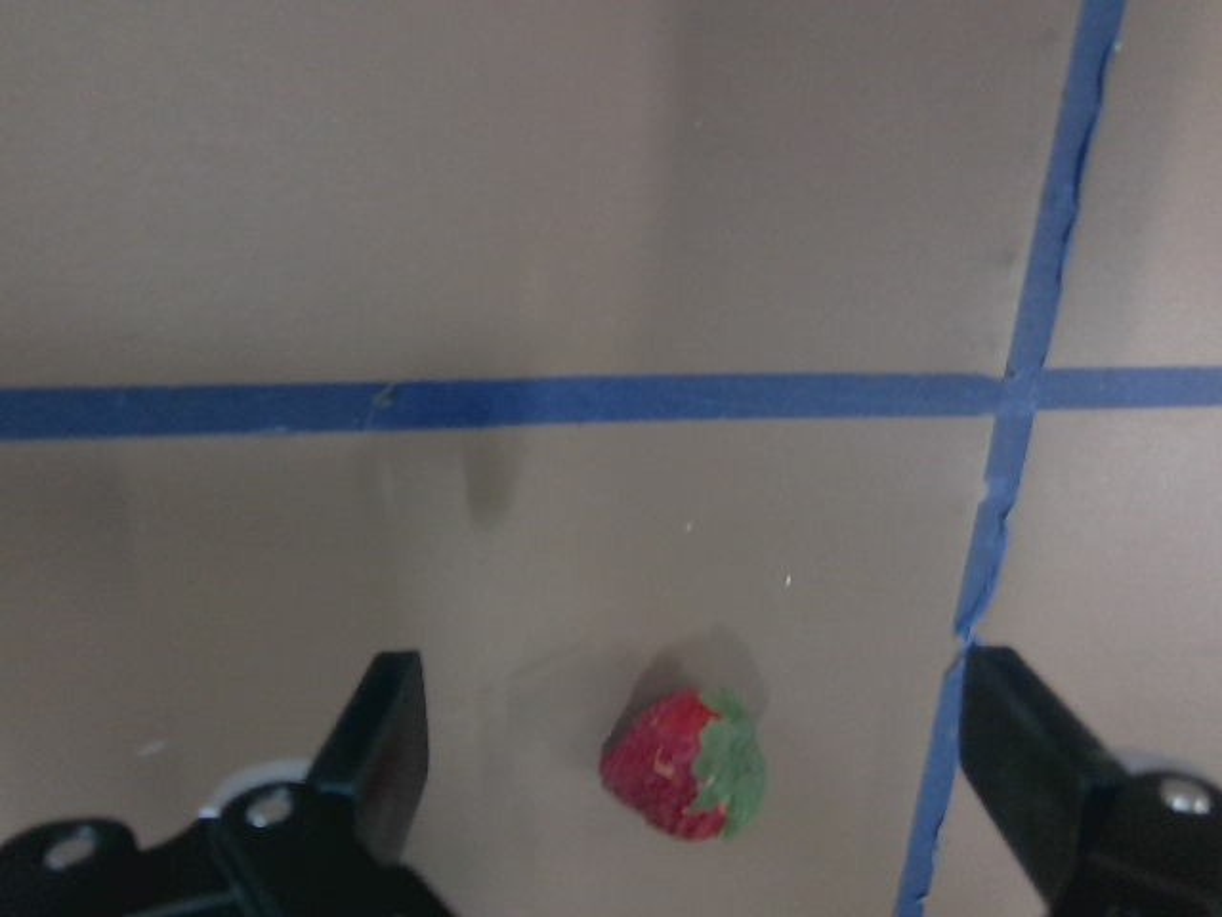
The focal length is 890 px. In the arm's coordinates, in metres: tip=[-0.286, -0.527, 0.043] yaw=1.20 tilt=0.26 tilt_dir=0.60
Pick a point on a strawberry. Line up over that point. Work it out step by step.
Strawberry: at (684, 765)
Going straight down, the gripper lands at: (642, 569)
Gap right in the image ≈ 0.002 m
Gap up in the image ≈ -0.033 m
Image right, in the arm's axes = (cos(yaw), sin(yaw)) = (cos(1.20), sin(1.20)) = (0.362, 0.932)
Image up, in the arm's axes = (-sin(yaw), cos(yaw)) = (-0.932, 0.362)
Move = gap right · image right + gap up · image up = 0.002 · (0.362, 0.932) + (-0.033) · (-0.932, 0.362) = (0.031, -0.010) m
New position = tip + move = (-0.286, -0.527) + (0.031, -0.010) = (-0.255, -0.537) m
Distance to move = √(0.031² + (-0.010)²) = 0.033 m
Already lined up (within 0.02 m)? 0.033 ≥ 0.02, so no
